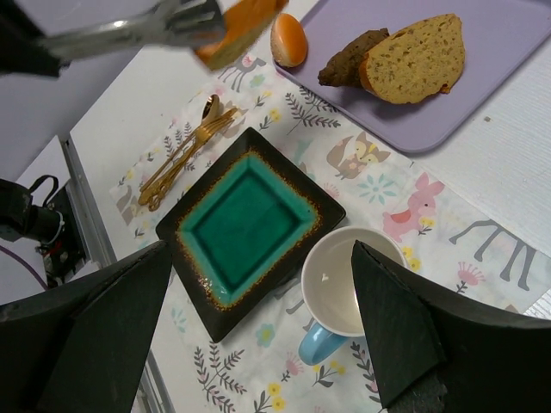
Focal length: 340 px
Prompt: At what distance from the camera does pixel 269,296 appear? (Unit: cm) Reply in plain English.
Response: From the lens, pixel 269,296 is about 38.9 cm away.

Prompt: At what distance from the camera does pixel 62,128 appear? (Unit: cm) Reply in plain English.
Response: From the lens, pixel 62,128 is about 83.0 cm away.

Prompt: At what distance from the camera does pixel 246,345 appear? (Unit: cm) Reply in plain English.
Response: From the lens, pixel 246,345 is about 38.4 cm away.

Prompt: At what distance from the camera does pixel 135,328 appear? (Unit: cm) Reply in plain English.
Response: From the lens, pixel 135,328 is about 10.9 cm away.

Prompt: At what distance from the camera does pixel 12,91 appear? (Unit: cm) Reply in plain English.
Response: From the lens, pixel 12,91 is about 72.9 cm away.

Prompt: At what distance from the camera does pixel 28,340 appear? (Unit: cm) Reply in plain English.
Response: From the lens, pixel 28,340 is about 6.0 cm away.

